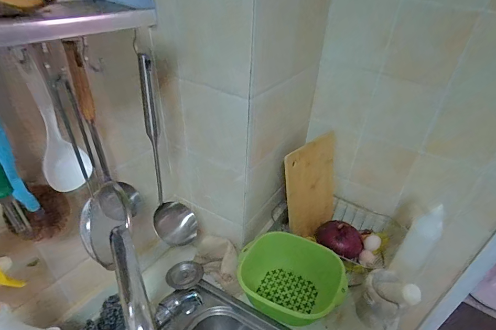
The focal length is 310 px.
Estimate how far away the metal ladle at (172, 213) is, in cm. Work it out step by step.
Edge pixels: (137, 53), (192, 241)
Real size ≈ 33.9 cm
Size in pixels = √((192 - 137)² + (241 - 53)²) = 196 px
Distance = focal length · real size / size in pixels = 310 · 33.9 / 196 = 53.6 cm
